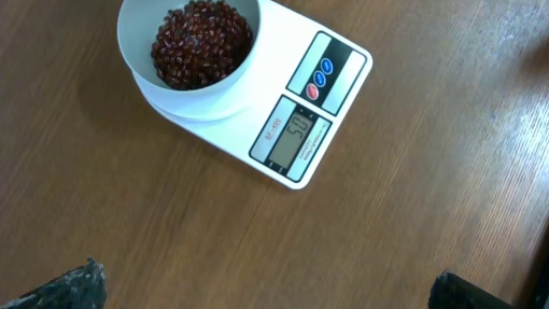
Operator: Where along the depth axis is point (97, 94), counting from the camera? Round it.
Robot: 0.38 m
Operator: What is the distance between the camera and point (48, 17)? Round it.
Robot: 0.40 m
Operator: What's the distance between point (30, 222) and point (79, 254)? Round it.
Robot: 0.06 m
Operator: So how far away from us is point (291, 116) in this picture? Round it.
Robot: 0.34 m
Operator: Point (156, 176) — depth? Round it.
Robot: 0.36 m
Operator: camera to point (30, 222) distance pls
Round it.
Robot: 0.36 m
